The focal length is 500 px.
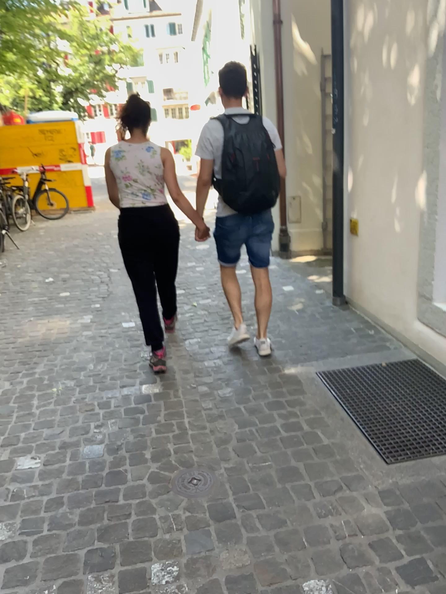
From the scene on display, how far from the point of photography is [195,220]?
3.00 m

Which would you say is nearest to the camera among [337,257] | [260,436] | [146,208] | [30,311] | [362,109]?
[260,436]

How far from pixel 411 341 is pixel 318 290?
1.55 m

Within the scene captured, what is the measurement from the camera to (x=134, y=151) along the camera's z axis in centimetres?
297

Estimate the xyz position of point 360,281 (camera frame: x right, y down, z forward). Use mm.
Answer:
(1046, -111, 3836)

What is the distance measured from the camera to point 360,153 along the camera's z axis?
3.56 metres

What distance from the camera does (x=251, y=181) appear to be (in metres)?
2.77

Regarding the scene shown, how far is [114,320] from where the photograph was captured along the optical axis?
414 cm

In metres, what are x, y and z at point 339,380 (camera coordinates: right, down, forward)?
(0.67, 0.49, 2.88)

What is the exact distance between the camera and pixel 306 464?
7.16ft

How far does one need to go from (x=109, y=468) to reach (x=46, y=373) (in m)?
1.20

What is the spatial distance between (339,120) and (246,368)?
2001 mm

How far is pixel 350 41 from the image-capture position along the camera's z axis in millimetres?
3480

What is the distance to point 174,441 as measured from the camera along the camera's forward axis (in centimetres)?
241

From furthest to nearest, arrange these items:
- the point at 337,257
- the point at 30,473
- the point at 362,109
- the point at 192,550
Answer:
the point at 337,257 > the point at 362,109 > the point at 30,473 > the point at 192,550

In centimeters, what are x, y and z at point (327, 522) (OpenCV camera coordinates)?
(38, 84, 185)

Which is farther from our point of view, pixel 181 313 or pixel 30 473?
pixel 181 313

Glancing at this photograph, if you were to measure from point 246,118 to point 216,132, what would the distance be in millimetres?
188

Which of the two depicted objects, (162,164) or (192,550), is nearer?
(192,550)

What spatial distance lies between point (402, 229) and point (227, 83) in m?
1.37

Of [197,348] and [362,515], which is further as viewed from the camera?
[197,348]

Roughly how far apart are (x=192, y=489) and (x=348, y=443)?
2.46 feet

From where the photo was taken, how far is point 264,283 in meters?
3.24
